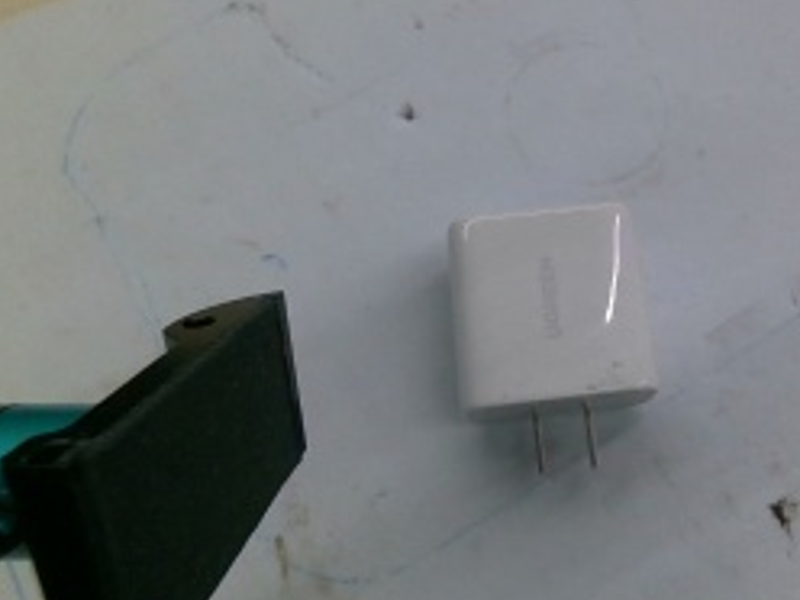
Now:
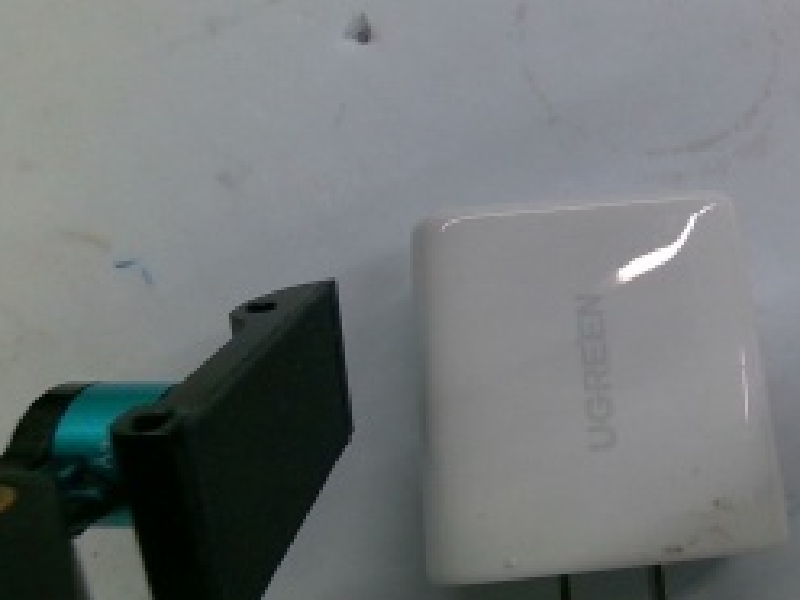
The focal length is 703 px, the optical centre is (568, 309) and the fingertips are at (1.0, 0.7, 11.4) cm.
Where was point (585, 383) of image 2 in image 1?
[544, 304]
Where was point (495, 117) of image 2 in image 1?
[493, 163]
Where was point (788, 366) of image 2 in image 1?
[673, 309]
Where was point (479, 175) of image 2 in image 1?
[483, 198]
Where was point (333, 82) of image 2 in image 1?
[392, 144]
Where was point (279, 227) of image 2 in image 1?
[362, 232]
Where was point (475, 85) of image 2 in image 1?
[480, 144]
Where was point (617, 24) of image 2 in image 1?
[568, 104]
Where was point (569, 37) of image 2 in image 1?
[538, 113]
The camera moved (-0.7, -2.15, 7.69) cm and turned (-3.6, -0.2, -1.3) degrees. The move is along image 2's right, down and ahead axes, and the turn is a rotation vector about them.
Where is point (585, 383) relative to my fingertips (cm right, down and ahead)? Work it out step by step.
Same point in image 1: (544, 304)
Lens distortion: small
With the camera's turn undone = (544, 304) rotated by (3.6, 0.2, 1.3) degrees = (547, 259)
Shift in y = 259 - 383 = -124 px
Pixels from centre = 259 - 309 = -50 px
Depth = (focal length * move down - pixels from centre * move ahead) / shift = (703 * (-2.15) - (-50) * 7.69) / (-124) = (-1511.45 - (-384.5)) / (-124) = -1126.95 / (-124) = 9.1 cm
Right of the camera = (x - centre x) * depth / focal length = (585 - 568) * 9.1 / 703 = 0.2 cm
Down from the camera = (y - centre y) * depth / focal length = (383 - 309) * 9.1 / 703 = 1.0 cm
Offset = (right, down, depth) - fingertips = (0.2, 1.0, 9.1) - (1.0, 0.7, 11.4) = (-0.8, 0.3, -2.3) cm
Between the fingers? yes
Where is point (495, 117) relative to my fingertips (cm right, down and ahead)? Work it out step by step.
Same point in image 1: (493, 163)
Lens distortion: small
With the camera's turn undone = (493, 163) rotated by (3.6, 0.2, 1.3) degrees = (498, 115)
Shift in x = 498 - 495 = 3 px, too small to triangulate
Depth by eye: about 12.9 cm
Right of the camera = (x - centre x) * depth / focal length = (495 - 568) * 12.9 / 703 = -1.3 cm
Down from the camera = (y - centre y) * depth / focal length = (117 - 309) * 12.9 / 703 = -3.5 cm
Offset = (right, down, depth) - fingertips = (-1.3, -3.5, 12.9) - (1.0, 0.7, 11.4) = (-2.3, -4.2, 1.5) cm
Between the fingers? no
